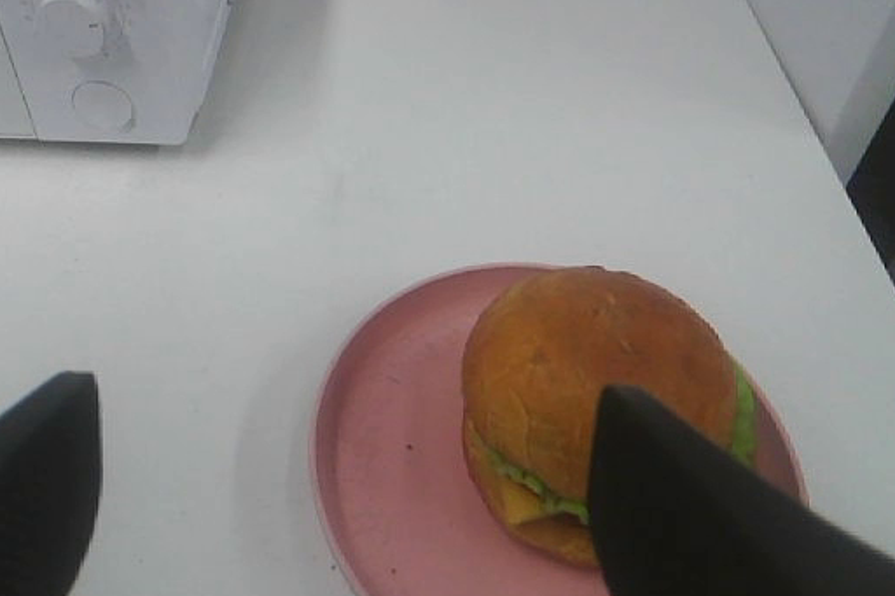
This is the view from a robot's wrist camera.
[request] How far does the pink plate seen at (390, 509) sit from the gripper fingertips in m? A rough figure will do.
[reply] 0.27 m.
